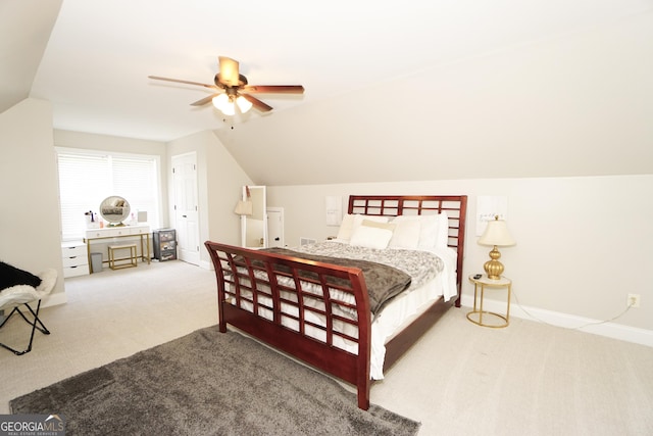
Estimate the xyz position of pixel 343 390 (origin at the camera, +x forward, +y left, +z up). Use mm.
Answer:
(2094, -116, -1192)

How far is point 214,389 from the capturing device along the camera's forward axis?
2104 mm

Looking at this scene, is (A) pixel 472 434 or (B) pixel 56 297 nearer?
(A) pixel 472 434

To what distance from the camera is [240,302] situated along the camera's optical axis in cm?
276

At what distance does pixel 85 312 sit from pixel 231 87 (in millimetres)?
3148

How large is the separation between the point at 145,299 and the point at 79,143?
3.45 meters

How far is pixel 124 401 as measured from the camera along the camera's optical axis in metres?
1.98

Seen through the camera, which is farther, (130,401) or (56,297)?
(56,297)

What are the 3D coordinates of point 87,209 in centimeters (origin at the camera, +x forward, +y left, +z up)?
(555, 438, 15)

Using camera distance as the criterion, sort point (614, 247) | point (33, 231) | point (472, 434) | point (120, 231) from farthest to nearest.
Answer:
point (120, 231), point (33, 231), point (614, 247), point (472, 434)

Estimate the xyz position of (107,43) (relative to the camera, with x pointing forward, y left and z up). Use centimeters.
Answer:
(232, 167, 133)

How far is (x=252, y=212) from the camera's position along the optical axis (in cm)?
563

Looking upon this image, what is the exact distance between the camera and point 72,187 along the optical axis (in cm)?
539

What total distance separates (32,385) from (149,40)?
264 centimetres

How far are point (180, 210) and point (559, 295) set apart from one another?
244 inches

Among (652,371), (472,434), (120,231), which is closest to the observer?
(472,434)

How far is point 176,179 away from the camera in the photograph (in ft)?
20.1

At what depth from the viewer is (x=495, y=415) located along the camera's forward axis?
1.87 metres

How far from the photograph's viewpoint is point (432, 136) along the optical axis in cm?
332

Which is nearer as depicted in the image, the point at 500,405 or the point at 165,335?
the point at 500,405

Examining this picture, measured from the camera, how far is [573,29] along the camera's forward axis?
2012mm

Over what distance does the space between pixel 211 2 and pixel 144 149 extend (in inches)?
204

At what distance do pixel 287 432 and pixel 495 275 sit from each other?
8.31 ft
